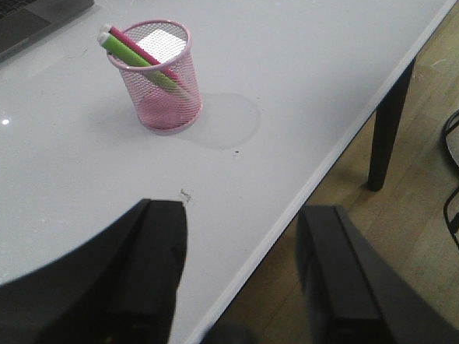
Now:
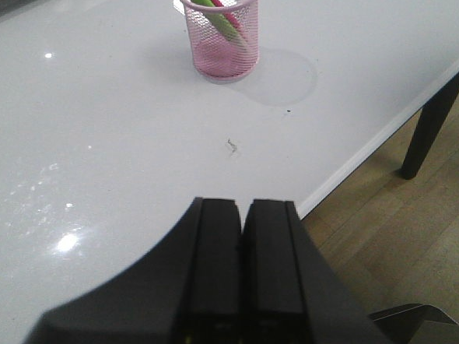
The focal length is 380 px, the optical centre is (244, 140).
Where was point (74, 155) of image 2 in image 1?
[25, 232]
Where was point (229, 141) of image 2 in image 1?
[182, 191]
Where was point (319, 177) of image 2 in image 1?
[274, 212]
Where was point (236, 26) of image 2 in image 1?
[174, 78]
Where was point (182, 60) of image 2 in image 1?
[128, 117]
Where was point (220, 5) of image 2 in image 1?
[155, 62]
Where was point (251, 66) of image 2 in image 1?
[196, 113]
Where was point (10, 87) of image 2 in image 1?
out of view
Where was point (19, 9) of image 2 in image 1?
out of view
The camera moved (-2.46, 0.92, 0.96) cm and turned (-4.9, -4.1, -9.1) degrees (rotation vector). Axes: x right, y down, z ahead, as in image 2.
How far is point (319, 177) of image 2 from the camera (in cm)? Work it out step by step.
Same point in image 1: (274, 212)
Lens distortion: small
With the camera's turn undone = (274, 212) rotated by (4.9, 4.1, 9.1) degrees = (292, 185)
Shift in x = 292 - 319 = -27 px
Pixels from centre = 292 - 244 = 48 px
Depth = (focal length * move right - pixels from centre * move ahead) / shift = (380 * (-2.46) - 48 * 0.96) / (-27) = (-934.8 - 46.08) / (-27) = -980.88 / (-27) = 36.3 cm
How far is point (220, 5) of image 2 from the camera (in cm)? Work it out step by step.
Same point in image 1: (155, 62)
Lens distortion: small
With the camera's turn undone = (155, 62) rotated by (4.9, 4.1, 9.1) degrees = (198, 18)
Shift in x = 198 - 220 = -22 px
Pixels from centre = 198 - 244 = -46 px
Depth = (focal length * move right - pixels from centre * move ahead) / shift = (380 * (-2.46) - (-46) * 0.96) / (-22) = (-934.8 - (-44.16)) / (-22) = -890.64 / (-22) = 40.5 cm
